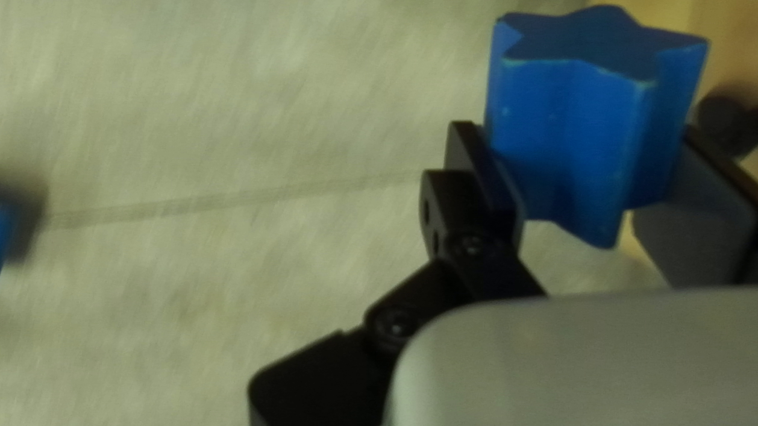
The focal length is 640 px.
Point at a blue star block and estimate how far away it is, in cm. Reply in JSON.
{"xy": [594, 74], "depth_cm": 12.7}
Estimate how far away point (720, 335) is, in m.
0.076
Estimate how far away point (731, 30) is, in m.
0.282
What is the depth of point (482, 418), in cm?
6.9
